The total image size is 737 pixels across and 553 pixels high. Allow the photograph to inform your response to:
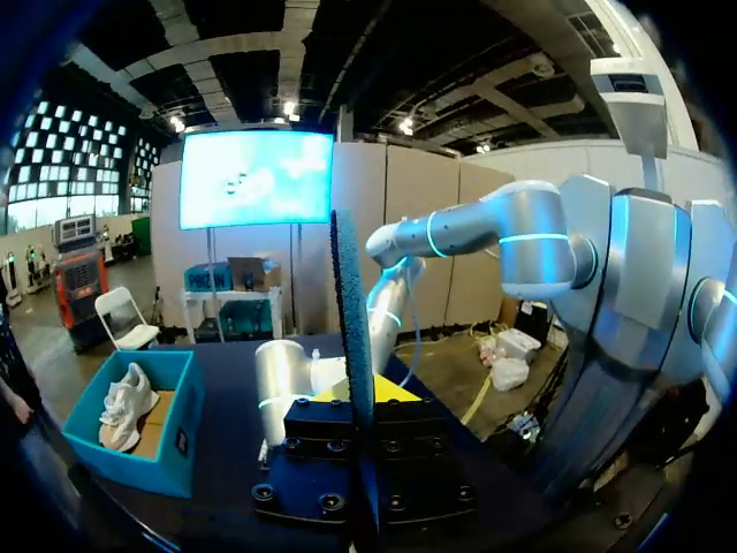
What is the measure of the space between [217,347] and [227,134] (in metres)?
1.269

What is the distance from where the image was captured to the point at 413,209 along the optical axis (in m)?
2.060

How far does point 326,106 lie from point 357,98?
0.986 metres

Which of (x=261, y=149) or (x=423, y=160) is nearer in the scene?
(x=261, y=149)

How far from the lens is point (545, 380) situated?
1.684 metres

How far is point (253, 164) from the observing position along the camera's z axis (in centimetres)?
129.6

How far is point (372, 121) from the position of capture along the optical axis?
5.479 meters

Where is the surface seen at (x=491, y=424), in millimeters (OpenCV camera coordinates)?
(856, 976, 1304)

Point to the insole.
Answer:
(351, 324)

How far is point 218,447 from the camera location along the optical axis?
1.237ft

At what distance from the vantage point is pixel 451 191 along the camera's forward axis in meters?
2.104

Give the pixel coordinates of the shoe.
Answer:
(129,408)

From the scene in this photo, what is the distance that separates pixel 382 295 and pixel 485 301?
8.306ft

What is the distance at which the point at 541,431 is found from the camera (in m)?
0.604

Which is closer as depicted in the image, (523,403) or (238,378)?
(238,378)

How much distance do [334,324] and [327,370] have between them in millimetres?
1887

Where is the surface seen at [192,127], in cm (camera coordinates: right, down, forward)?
(-481.5, -430.0, 442.5)

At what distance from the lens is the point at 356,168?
186.1 centimetres

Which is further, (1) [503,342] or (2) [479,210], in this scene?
(1) [503,342]
